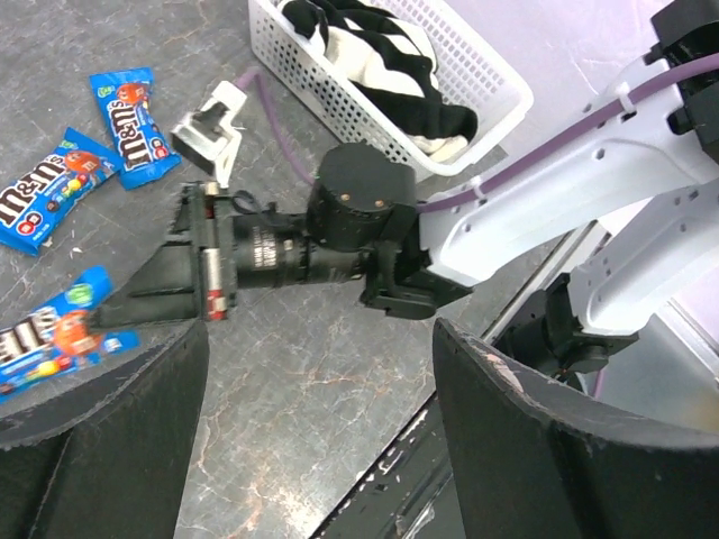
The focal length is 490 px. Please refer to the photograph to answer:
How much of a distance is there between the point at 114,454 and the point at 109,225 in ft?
1.402

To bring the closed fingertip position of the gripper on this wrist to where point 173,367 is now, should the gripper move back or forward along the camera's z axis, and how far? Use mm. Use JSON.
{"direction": "back", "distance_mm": 38}

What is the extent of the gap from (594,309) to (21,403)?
1.571ft

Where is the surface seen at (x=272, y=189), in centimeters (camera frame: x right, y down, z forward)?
(-10.0, -9.1, 54.9)

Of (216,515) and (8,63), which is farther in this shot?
(8,63)

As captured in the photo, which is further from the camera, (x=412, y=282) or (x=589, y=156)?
(x=412, y=282)

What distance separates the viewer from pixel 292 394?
0.456 metres

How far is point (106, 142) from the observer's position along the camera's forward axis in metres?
0.485

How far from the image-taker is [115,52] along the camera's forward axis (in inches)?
21.14

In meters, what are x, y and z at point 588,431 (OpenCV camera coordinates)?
(0.032, 0.023, 0.070)

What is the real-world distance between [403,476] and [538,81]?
0.577 metres

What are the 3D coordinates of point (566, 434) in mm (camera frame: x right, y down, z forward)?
(29, 23, 70)

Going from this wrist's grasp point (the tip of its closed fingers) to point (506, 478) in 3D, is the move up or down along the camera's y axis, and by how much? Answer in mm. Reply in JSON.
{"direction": "down", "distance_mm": 20}

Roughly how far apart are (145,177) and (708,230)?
18.33 inches

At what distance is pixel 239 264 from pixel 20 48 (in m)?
0.391

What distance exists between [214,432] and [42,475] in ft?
1.251

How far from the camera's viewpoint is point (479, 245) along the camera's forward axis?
338 mm

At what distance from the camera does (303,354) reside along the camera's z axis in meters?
0.479

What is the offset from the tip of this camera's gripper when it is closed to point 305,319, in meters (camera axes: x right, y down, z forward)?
(-0.044, 0.032, 0.347)

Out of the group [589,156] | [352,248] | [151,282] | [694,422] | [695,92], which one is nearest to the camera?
[695,92]

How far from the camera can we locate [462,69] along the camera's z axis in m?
0.691

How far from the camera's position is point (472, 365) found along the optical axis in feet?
0.361

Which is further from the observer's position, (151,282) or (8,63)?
(8,63)

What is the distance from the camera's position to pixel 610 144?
0.867ft

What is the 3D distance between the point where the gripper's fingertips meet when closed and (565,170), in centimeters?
20.1

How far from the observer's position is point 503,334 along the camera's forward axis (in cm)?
58.5

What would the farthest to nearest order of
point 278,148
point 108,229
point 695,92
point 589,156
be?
1. point 278,148
2. point 108,229
3. point 589,156
4. point 695,92
